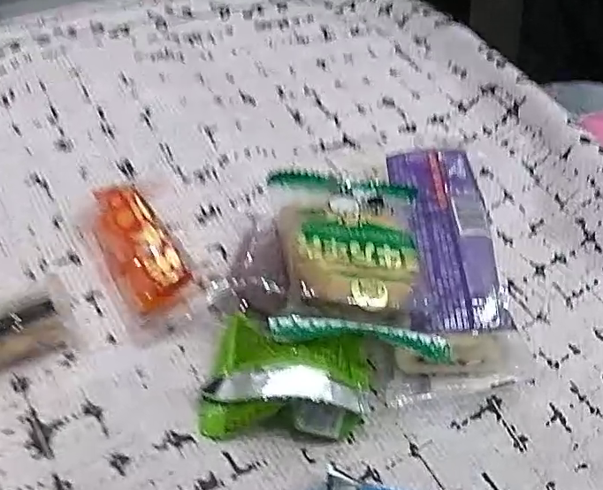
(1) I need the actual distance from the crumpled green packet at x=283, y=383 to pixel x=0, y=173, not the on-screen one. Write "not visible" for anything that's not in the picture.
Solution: 159 millimeters
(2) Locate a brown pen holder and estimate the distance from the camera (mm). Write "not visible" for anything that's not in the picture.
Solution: not visible
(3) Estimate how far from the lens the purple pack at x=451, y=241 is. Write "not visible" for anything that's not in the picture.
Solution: 268 millimeters
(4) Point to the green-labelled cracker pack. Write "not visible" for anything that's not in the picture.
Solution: x=349, y=255
